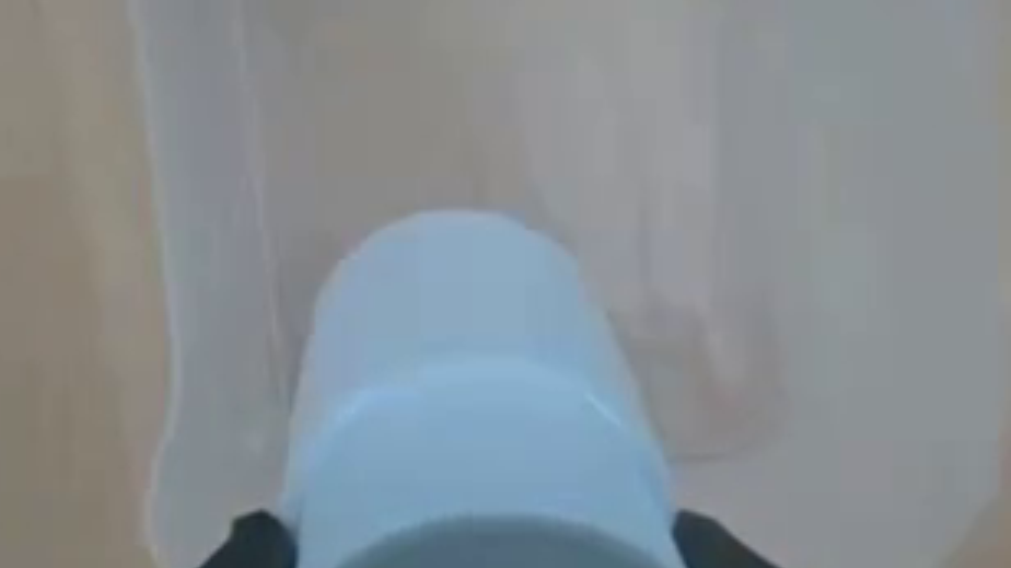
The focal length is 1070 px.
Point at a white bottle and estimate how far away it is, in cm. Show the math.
Pixel: (474, 549)
Edges: (294, 531), (671, 524)
Span in pixels = sqrt((671 - 294)^2 + (531 - 524)^2) = 377 px
Real span ≈ 3.3 cm
Depth = focal length * real span / span in pixels = 1070 * 3.3 / 377 = 9.4 cm
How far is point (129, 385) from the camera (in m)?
0.270
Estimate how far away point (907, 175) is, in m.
0.240
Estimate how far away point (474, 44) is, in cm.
24.8
